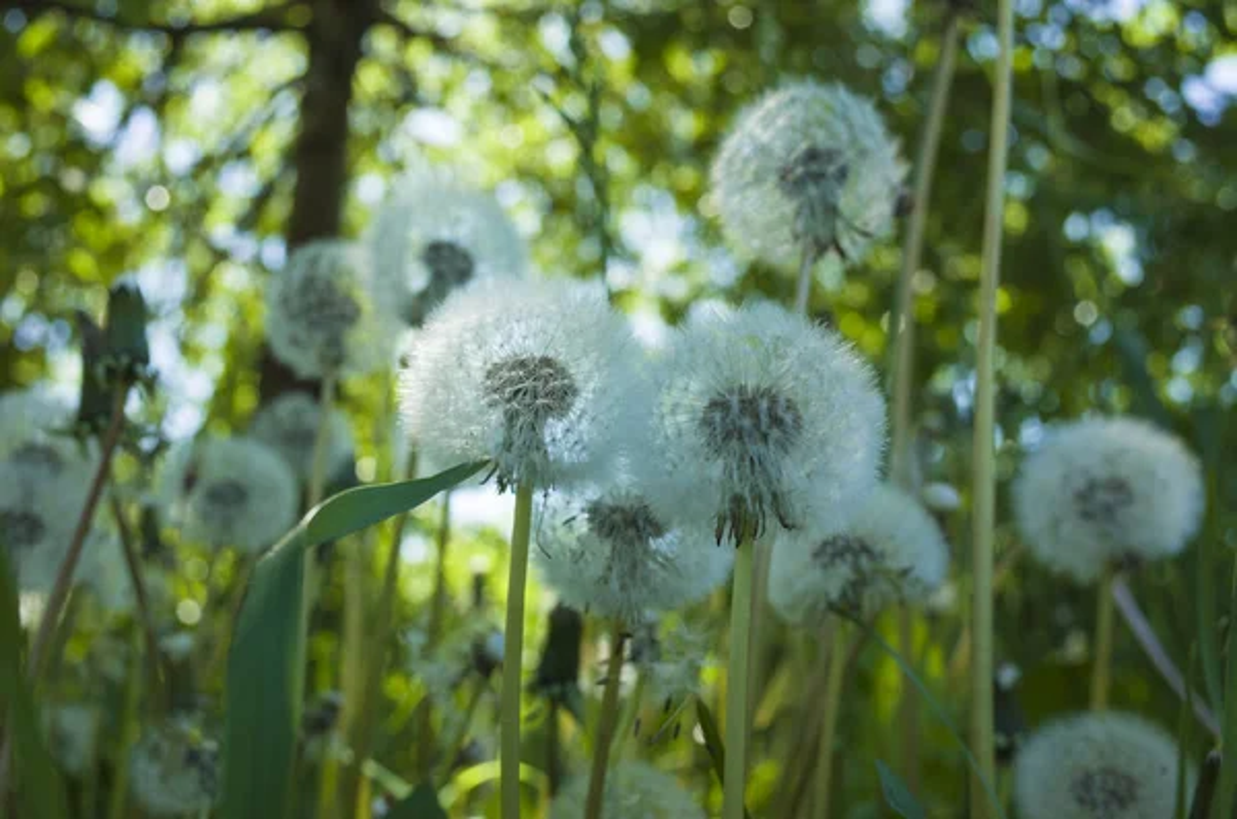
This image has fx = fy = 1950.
[request] Compute the depth of the spot at pixel [537, 407] in camera coordinates. [inches] Return JSON.
[reply] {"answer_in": 13.4}
[request] Need to know the nearer one: the dandelion stem seen at [77, 541] or the thin plant stalk seen at [910, 347]. Return JSON.
[reply] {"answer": "dandelion stem"}
[request] Q: distance between the dandelion stem seen at [77, 541] and the thin plant stalk seen at [910, 347]? [inches] Return JSON.
[reply] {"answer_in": 8.0}
